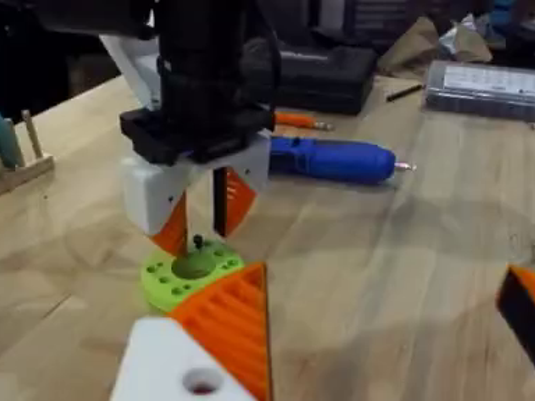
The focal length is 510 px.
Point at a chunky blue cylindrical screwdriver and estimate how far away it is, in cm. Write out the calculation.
Location: (337, 160)
Opposite edges: (340, 181), (344, 141)
Apparent size = √((344 - 340)² + (181 - 141)²) = 40 px
Actual size ≈ 4.6 cm
Distance from the camera = focal length × actual size / apparent size = 510 × 4.6 / 40 = 58.6 cm
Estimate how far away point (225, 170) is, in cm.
39.4
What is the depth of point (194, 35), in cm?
31.7
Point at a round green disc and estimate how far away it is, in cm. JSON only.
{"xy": [177, 277], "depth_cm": 42.6}
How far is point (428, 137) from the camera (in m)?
0.720
